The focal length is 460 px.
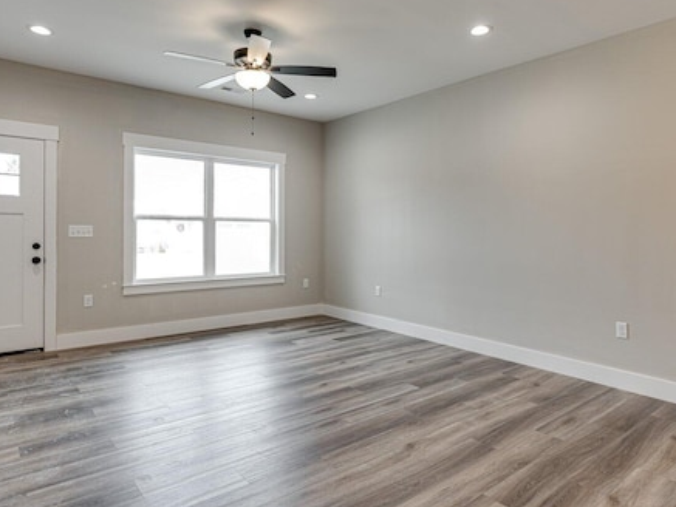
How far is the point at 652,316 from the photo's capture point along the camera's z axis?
340cm

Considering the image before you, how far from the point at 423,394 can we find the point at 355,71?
3.03 metres

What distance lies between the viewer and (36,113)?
14.9 ft

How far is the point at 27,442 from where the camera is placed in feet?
8.96

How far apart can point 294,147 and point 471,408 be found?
169 inches

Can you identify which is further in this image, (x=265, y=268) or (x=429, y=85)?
(x=265, y=268)

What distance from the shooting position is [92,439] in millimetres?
2758

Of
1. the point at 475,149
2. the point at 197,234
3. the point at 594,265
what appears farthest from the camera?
the point at 197,234

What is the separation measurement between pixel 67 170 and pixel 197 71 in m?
1.68

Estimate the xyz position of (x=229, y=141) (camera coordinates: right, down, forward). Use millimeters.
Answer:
(-1343, -1413, 5742)

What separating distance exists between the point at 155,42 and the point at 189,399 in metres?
2.88

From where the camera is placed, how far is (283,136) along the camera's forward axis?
20.4ft

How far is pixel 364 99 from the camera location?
211 inches

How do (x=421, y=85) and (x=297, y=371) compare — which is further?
(x=421, y=85)

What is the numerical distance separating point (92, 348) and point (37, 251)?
1102 millimetres

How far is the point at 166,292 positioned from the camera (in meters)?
5.40

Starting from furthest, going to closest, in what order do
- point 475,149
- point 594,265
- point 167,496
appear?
point 475,149, point 594,265, point 167,496

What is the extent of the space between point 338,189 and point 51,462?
458 centimetres

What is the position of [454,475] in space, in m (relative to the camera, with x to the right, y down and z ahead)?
(0.59, 1.11, 2.35)

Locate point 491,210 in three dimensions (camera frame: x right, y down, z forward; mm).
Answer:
(1517, -425, 4458)

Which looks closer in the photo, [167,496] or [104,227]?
[167,496]

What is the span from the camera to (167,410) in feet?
10.4

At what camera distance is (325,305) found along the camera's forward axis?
6.66m
